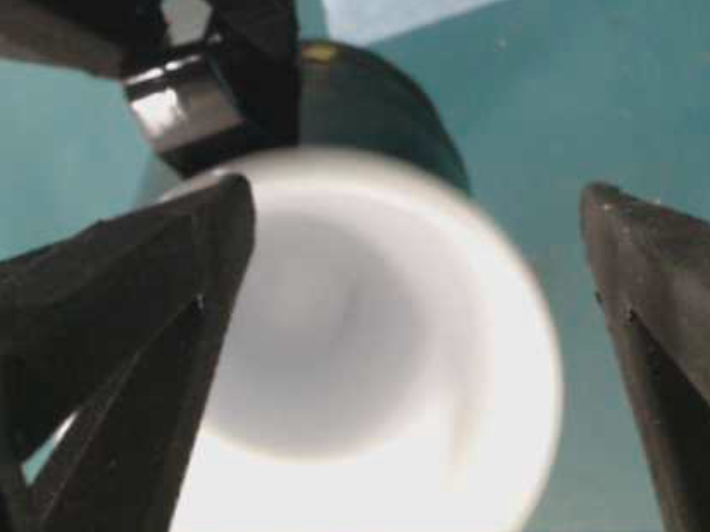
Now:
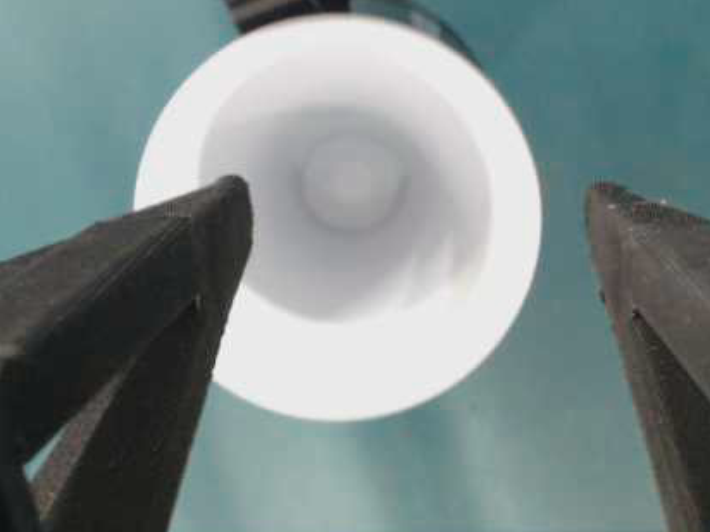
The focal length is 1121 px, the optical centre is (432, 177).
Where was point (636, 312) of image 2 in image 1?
on the gripper
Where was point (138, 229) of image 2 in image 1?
on the gripper
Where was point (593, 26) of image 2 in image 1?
[598, 92]
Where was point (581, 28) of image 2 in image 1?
[585, 94]
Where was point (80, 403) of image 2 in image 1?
on the gripper
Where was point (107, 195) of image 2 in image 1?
hidden
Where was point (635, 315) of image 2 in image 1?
on the gripper
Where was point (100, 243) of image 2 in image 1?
on the gripper
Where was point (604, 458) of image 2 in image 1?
out of view
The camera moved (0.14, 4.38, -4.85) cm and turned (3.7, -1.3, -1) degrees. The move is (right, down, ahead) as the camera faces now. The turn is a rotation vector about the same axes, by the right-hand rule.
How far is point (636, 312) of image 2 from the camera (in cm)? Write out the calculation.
Same point in image 1: it moves with the camera, so can't triangulate
Depth ≈ 14.2 cm
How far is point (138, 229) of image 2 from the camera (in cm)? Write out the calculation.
Same point in image 1: it moves with the camera, so can't triangulate
Depth ≈ 12.6 cm
